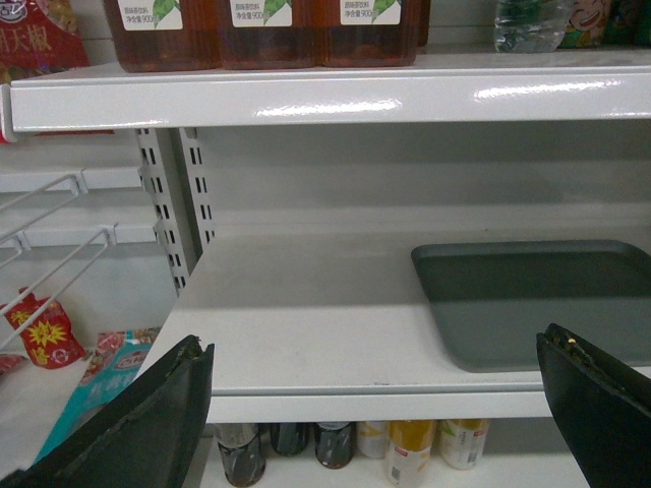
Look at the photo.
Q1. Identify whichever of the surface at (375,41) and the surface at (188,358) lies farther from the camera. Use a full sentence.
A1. Of the surface at (375,41) and the surface at (188,358), the more distant from the viewpoint is the surface at (375,41).

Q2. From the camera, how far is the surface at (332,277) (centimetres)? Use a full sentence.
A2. In this image, the depth of the surface at (332,277) is roughly 59.0 cm.

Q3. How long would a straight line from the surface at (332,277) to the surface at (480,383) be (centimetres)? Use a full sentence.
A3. The vector from the surface at (332,277) to the surface at (480,383) has a length of 25.3 cm.

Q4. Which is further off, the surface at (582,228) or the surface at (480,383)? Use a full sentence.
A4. Looking at the surface at (582,228) and the surface at (480,383), the one further back is the surface at (582,228).

